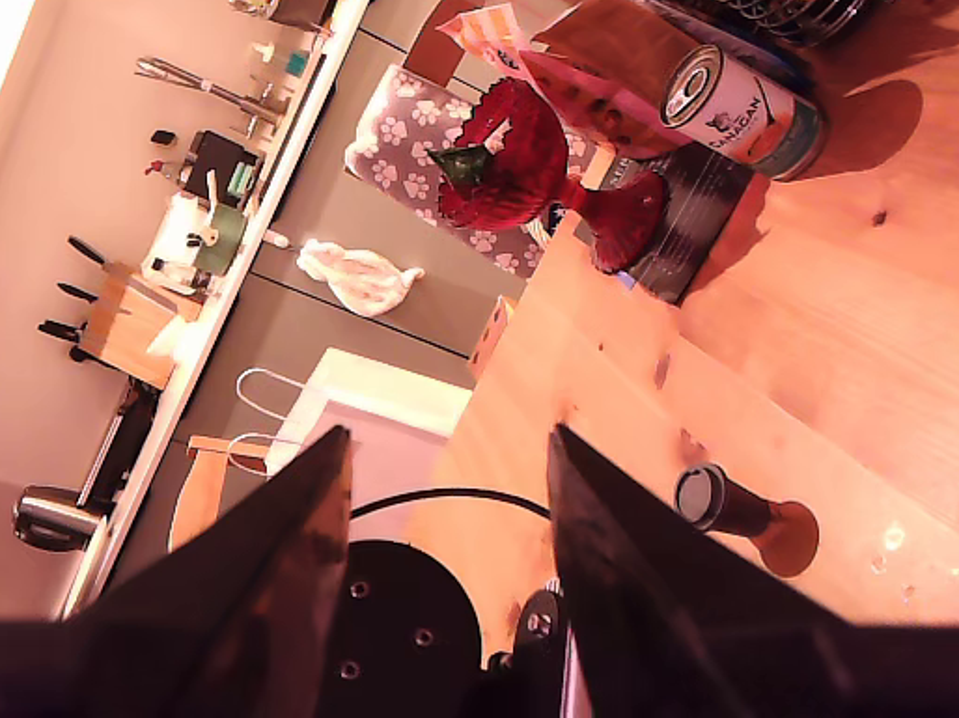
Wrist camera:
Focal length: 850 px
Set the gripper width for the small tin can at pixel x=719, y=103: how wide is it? 50 mm.
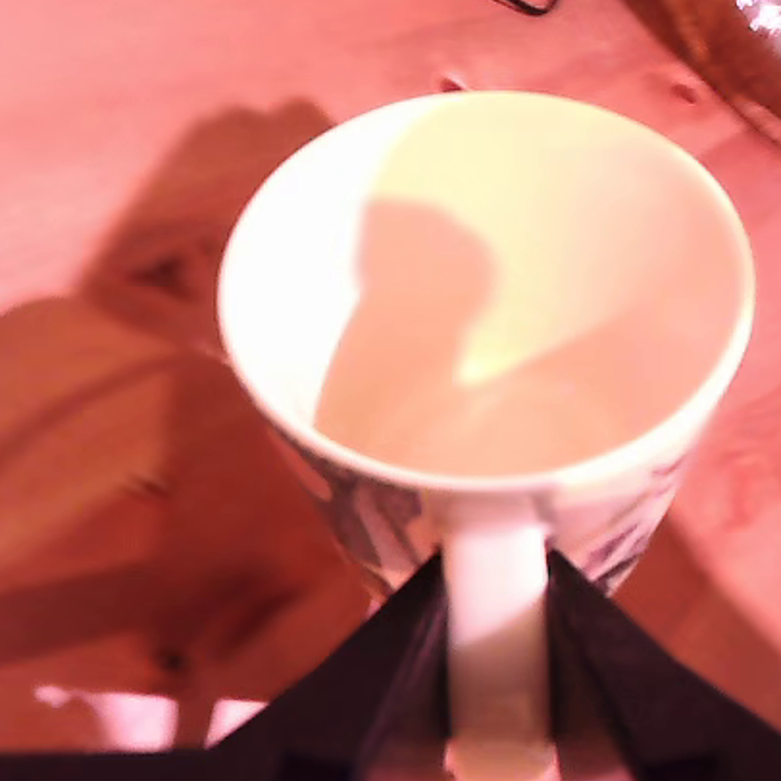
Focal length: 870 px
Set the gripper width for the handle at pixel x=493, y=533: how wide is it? 13 mm.
